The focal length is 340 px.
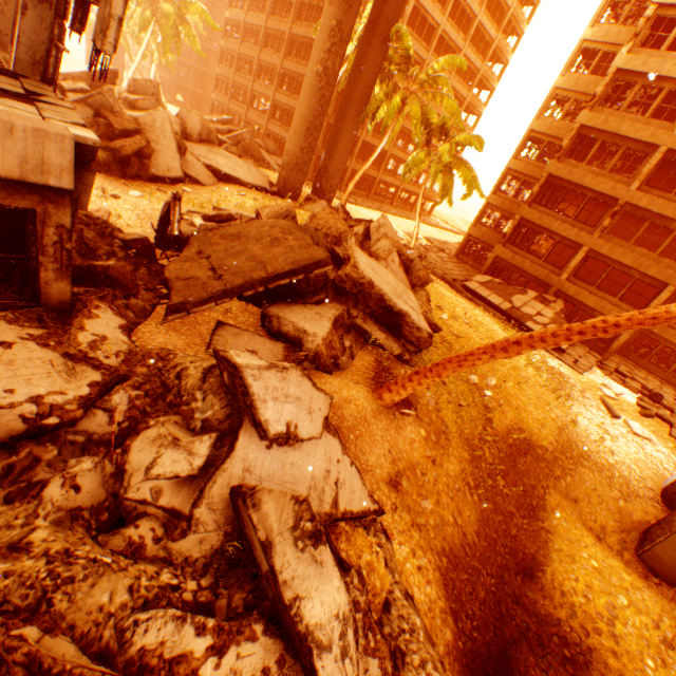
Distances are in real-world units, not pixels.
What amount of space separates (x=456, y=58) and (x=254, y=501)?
24.3m

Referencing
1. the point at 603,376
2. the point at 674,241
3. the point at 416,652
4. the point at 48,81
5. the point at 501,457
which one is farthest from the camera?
the point at 674,241

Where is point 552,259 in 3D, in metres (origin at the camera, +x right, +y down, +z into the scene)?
(22.75, -8.33, 35.78)

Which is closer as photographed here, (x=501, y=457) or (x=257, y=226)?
(x=257, y=226)

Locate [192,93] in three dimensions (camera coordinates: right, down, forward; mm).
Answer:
(-23593, -39721, 54906)

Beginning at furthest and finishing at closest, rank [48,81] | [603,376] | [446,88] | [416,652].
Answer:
[446,88] > [603,376] > [48,81] > [416,652]

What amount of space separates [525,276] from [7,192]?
1064 inches

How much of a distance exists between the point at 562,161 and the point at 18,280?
28222mm

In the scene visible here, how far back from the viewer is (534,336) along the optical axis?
229 inches

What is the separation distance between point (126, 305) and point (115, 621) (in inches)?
208

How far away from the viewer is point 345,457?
17.7 ft

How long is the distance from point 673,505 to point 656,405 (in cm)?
938

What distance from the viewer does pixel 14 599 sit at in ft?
8.43

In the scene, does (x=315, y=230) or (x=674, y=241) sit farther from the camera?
(x=674, y=241)

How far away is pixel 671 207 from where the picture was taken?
61.9 feet

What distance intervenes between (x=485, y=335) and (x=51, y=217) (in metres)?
14.8

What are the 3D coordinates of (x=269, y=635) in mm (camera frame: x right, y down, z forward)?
(-655, 2857, 3248)

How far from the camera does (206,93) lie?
5581 centimetres

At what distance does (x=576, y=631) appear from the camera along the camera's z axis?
8117 mm

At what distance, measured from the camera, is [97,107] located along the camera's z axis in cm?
1338

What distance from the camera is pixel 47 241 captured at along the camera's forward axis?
484 cm

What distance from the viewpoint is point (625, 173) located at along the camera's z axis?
28719mm

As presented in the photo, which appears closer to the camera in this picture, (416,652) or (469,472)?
(416,652)
